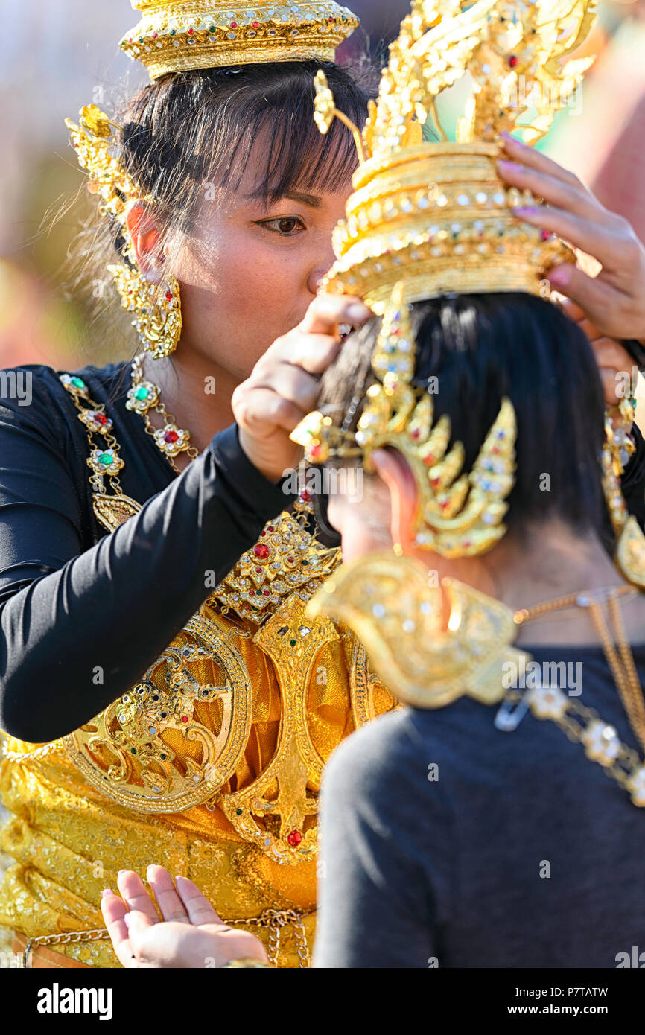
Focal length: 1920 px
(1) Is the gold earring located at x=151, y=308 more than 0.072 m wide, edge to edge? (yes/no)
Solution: No
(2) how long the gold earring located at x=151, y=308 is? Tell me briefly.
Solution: It's 0.08 m long.
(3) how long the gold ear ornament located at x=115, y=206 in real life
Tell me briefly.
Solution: That's around 0.21 m.
